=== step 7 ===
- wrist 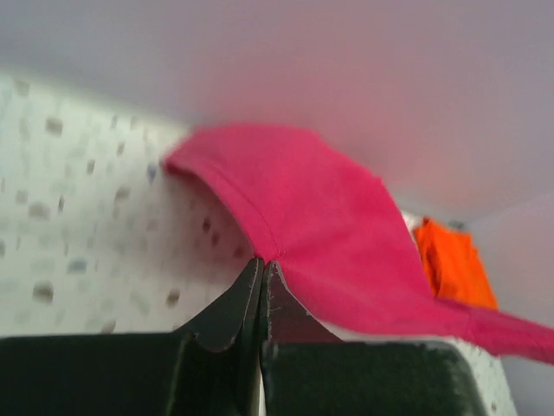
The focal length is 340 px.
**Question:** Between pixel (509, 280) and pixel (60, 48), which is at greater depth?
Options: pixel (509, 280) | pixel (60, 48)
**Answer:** pixel (509, 280)

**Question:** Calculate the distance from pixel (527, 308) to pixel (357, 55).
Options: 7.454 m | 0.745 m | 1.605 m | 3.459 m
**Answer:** 0.745 m

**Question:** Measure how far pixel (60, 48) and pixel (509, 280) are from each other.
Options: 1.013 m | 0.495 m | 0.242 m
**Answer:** 1.013 m

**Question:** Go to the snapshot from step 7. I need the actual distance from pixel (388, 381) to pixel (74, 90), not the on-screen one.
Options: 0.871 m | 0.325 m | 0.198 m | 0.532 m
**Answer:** 0.532 m

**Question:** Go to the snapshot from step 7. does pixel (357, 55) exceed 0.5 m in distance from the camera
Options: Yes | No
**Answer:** No

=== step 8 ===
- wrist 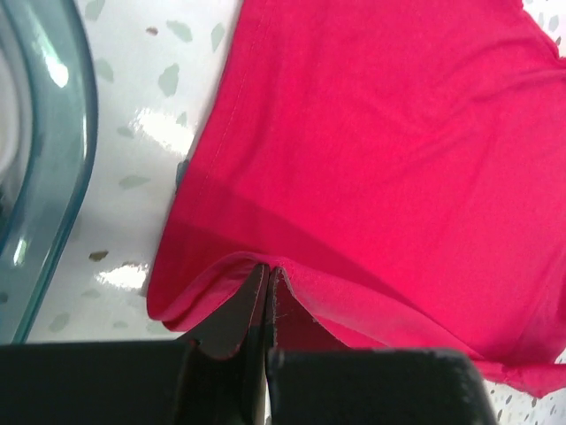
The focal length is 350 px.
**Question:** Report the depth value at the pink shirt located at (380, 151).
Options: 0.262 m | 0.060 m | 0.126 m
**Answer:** 0.262 m

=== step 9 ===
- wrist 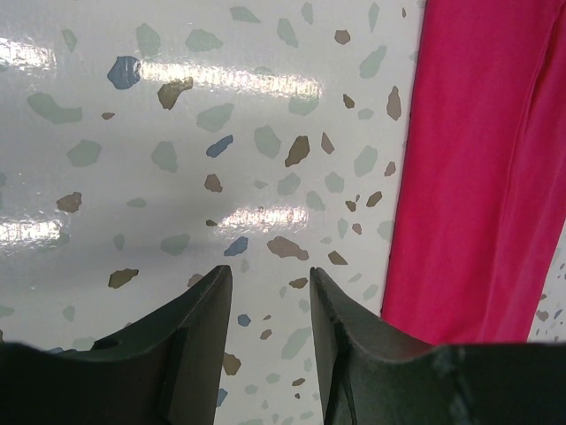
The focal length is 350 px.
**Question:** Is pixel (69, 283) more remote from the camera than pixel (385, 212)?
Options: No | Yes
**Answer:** No

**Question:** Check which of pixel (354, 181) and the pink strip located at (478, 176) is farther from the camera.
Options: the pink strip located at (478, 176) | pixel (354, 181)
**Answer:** the pink strip located at (478, 176)

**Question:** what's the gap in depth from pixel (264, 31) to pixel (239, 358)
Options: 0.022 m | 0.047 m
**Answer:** 0.047 m

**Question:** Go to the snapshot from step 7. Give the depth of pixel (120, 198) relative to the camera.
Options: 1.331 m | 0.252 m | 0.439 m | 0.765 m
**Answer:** 0.439 m

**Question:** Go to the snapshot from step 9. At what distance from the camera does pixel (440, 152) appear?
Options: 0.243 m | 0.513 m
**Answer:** 0.243 m

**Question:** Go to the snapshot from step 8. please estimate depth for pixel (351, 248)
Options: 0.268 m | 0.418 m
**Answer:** 0.268 m

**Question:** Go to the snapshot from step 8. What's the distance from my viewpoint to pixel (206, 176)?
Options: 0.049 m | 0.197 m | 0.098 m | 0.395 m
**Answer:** 0.197 m

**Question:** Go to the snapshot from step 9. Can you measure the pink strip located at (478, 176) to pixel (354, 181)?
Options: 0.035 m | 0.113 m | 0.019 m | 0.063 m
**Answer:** 0.113 m

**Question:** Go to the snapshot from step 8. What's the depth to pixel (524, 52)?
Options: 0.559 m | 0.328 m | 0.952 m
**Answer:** 0.328 m

